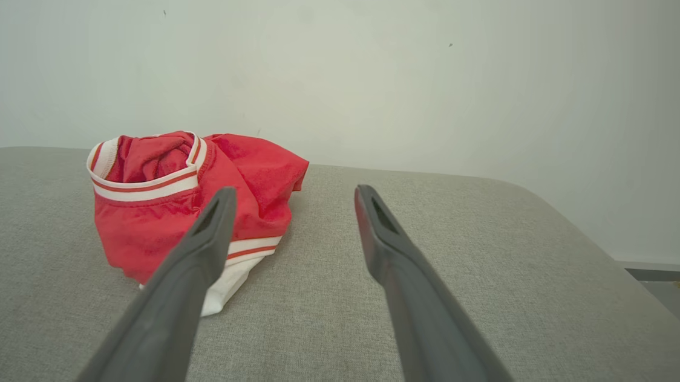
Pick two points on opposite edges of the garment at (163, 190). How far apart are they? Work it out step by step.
True span ≈ 19.5 cm
Endpoints: (90, 153), (275, 248)
Span in the image = √((275 − 90)² + (248 − 153)²) = 208 px
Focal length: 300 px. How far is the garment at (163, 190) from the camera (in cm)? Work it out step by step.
Depth = focal length × true span ÷ span in the image = 300 × 19.5 ÷ 208 = 28.1 cm
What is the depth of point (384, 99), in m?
0.625
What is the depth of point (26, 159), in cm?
46.8
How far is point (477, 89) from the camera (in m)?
0.599
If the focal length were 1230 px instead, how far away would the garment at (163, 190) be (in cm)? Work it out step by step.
Depth = focal length × true span ÷ span in the image = 1230 × 19.5 ÷ 208 = 115.3 cm
